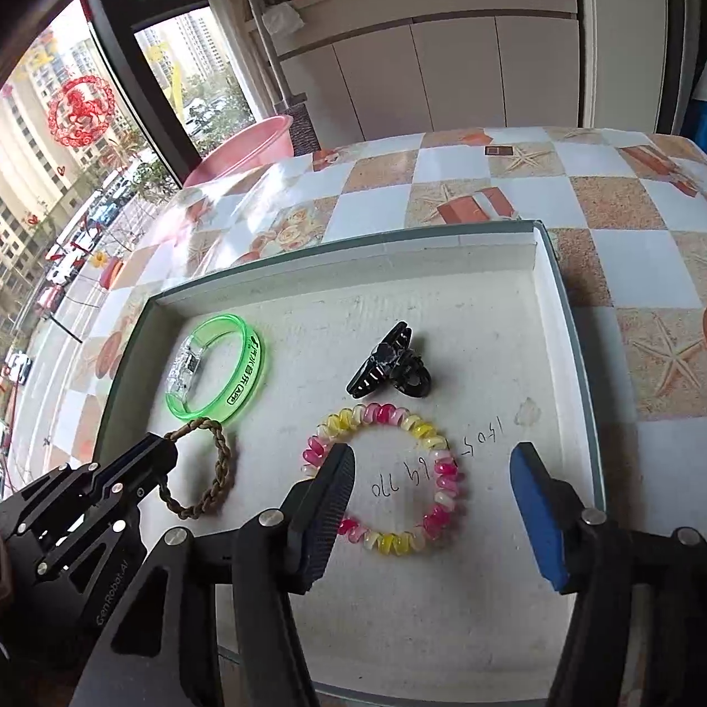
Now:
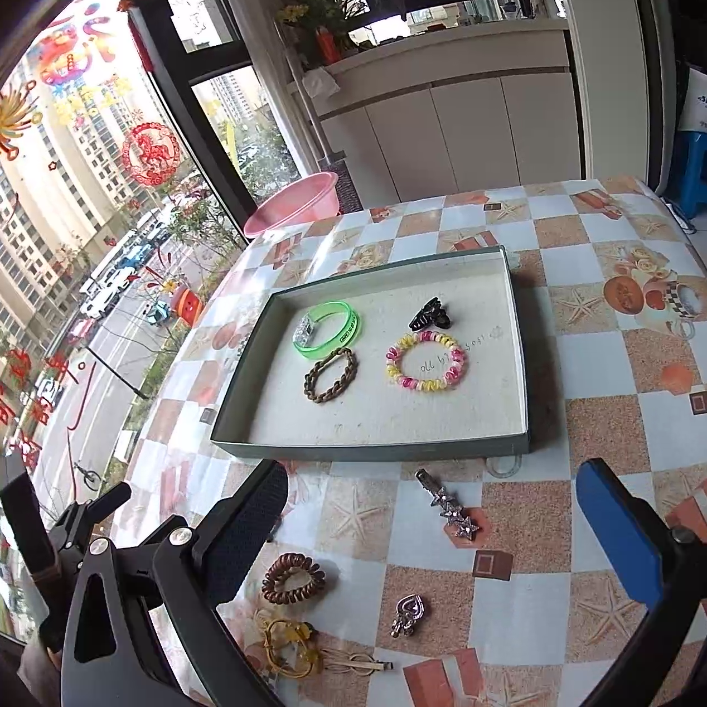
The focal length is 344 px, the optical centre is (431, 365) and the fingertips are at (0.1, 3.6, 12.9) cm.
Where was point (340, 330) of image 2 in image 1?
[232, 377]
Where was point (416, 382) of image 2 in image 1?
[362, 530]
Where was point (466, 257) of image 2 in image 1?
[462, 237]
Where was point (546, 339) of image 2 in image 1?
[619, 428]
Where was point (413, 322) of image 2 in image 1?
[358, 379]
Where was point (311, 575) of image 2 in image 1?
out of view
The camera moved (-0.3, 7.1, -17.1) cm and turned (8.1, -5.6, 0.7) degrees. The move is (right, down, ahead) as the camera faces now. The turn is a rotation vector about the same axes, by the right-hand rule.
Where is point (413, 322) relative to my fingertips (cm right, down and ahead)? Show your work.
In image 1: (358, 379)
Lens distortion: small
With the camera's turn undone = (358, 379) rotated by (-8.1, 5.6, -0.7) degrees = (392, 428)
Disparity in y = 428 - 322 = 106 px
Pixels from centre = 428 - 365 = 63 px
Depth = (focal length · move down - pixels from centre · move ahead) / disparity = (344 · 7.1 - 63 · (-17.1)) / 106 = (2442.4 - (-1077.3)) / 106 = 3519.7 / 106 = 33.2 cm
Right of the camera = (x - centre x) · depth / focal length = (413 - 431) · 33.2 / 344 = -1.7 cm
Down from the camera = (y - centre y) · depth / focal length = (322 - 365) · 33.2 / 344 = -4.2 cm
Offset = (right, down, depth) - fingertips = (-1.7, -4.2, 33.2) - (0.1, 3.6, 12.9) = (-1.8, -7.8, 20.3) cm
Would the fingertips close on that exact spot? no
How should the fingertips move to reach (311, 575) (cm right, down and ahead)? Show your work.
In image 1: out of view, so can't triangulate
Depth ≈ 20.7 cm
Right of the camera ≈ -8.7 cm
Down from the camera ≈ 15.5 cm
Offset = (right, down, depth) - fingertips = (-8.7, 15.5, 20.7) - (0.1, 3.6, 12.9) = (-8.8, 11.9, 7.8) cm
Would the fingertips close on that exact spot? no
